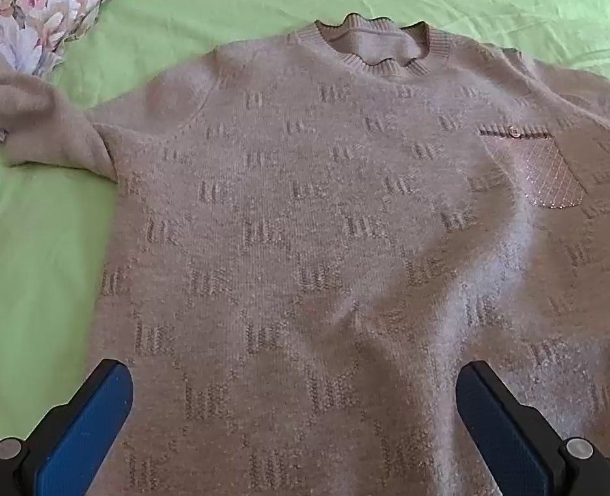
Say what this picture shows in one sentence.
A gripper is positioned over a long-sleeved knit top laid out on a green cloth.
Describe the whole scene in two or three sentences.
A brownish-beige knit sweater with a ribbed round neck and a small decorated chest pocket is spread out on a light green cloth. Something with a pink and white floral look is in the top left corner. Two gripper fingers with blue inner surfaces reach in from the bottom corners.
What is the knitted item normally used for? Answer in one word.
Wearing
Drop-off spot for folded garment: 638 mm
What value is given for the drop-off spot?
638 mm
For the spot at [102, 75] and the spot at [551, 274], whose distance to the camera is larger? Answer in a sentence.
The spot at [102, 75] lies farther out.
